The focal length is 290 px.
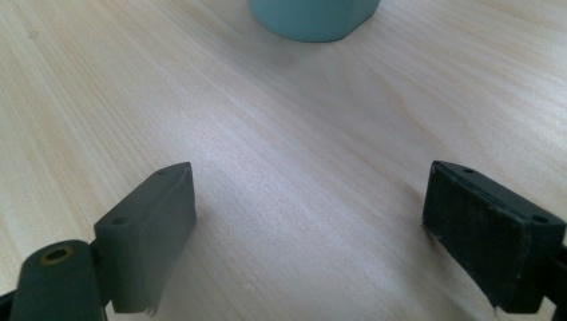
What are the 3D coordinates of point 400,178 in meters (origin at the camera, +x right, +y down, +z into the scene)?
(0.044, 0.007, 0.109)

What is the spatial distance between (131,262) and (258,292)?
0.144 ft

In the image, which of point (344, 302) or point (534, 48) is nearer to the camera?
point (344, 302)

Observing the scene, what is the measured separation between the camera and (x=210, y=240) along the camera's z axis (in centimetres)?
9.9

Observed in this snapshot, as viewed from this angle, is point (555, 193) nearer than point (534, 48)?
Yes

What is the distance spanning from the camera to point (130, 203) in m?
0.067

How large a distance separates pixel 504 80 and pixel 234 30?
0.433 ft

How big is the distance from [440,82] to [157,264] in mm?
134

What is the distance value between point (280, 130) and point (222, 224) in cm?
4.4

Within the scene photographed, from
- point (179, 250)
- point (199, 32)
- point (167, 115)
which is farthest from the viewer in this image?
point (199, 32)

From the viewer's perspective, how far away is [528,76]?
0.133 metres

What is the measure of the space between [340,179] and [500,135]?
7.0 centimetres

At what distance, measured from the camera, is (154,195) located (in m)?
0.071

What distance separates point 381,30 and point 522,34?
0.071 meters

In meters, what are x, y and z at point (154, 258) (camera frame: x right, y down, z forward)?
(-0.029, 0.023, 0.066)

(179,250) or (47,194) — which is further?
(47,194)

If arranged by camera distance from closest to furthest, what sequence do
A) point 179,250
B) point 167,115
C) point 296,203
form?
1. point 179,250
2. point 296,203
3. point 167,115

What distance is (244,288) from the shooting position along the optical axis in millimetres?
92

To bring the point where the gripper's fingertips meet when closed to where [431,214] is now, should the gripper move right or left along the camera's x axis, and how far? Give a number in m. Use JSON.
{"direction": "right", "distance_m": 0.040}

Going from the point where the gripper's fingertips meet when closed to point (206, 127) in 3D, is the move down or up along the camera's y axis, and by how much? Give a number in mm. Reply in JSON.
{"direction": "up", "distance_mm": 20}

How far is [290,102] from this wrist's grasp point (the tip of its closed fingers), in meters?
0.036

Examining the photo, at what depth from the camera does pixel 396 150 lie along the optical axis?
4.53 inches

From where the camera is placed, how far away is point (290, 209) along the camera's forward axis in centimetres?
10.4

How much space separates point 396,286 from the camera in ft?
0.299

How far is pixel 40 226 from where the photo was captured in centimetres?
10.2

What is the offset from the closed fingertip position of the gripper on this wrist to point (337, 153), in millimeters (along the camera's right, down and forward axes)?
(13, -9, 2)

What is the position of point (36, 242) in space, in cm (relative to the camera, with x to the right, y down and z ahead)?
(-8.5, 2.9, 10.0)
